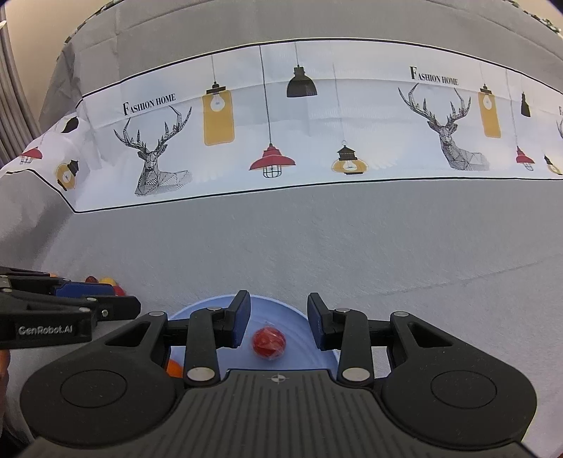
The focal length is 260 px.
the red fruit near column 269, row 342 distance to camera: 8.8 inches
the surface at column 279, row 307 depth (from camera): 9.9 inches
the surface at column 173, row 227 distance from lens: 15.2 inches
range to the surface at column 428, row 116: 17.3 inches
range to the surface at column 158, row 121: 18.9 inches
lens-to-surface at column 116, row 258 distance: 13.9 inches
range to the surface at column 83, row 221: 16.5 inches
